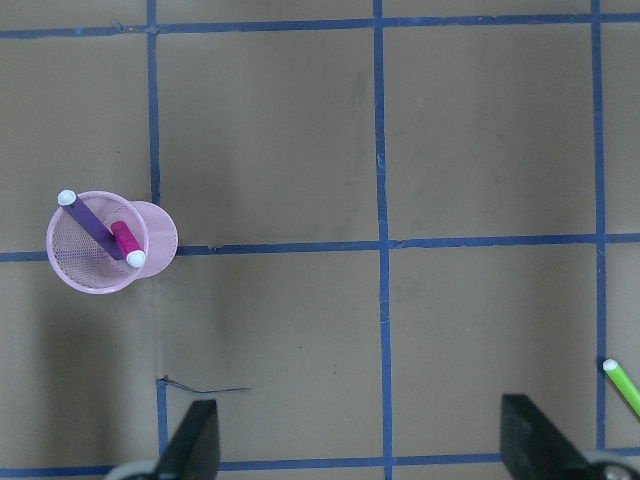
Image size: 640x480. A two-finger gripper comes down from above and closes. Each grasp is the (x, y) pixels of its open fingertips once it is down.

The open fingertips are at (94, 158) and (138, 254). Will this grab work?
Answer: No

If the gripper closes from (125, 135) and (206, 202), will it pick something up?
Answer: No

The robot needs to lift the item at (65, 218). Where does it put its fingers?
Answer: [[73, 175], [158, 237]]

